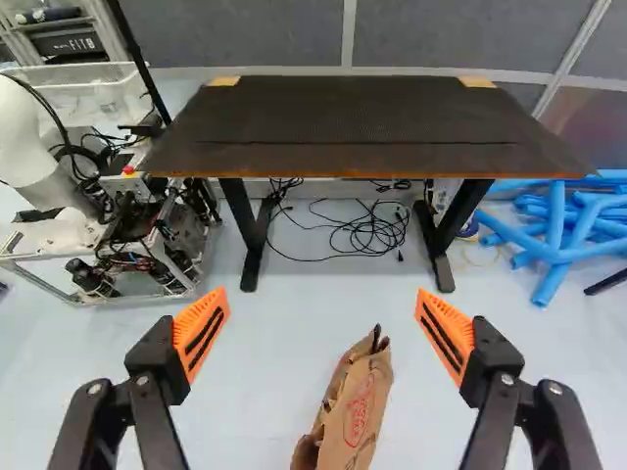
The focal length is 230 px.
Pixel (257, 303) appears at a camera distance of 1.025 metres.
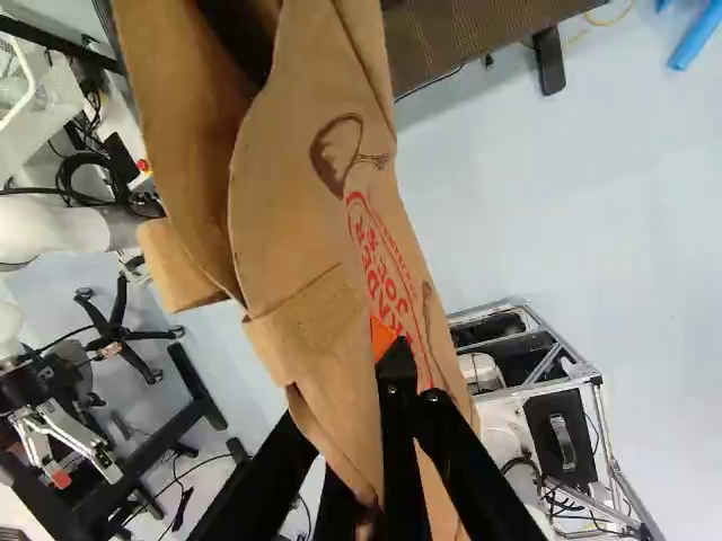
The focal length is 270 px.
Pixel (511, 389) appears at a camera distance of 0.652 metres.
